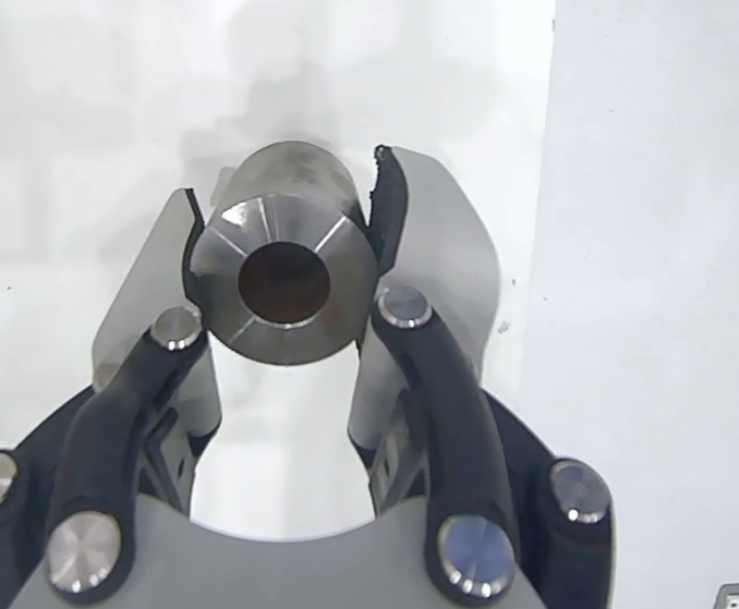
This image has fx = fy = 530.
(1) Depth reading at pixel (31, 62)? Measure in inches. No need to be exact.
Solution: That's 5 in.
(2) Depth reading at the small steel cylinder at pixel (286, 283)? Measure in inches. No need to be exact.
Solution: That's 4 in.
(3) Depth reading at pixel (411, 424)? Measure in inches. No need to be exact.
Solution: That's 3 in.
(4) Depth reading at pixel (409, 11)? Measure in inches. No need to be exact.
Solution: That's 5 in.
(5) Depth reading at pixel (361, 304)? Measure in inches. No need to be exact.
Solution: That's 4 in.
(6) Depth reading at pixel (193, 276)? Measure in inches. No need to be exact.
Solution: That's 4 in.
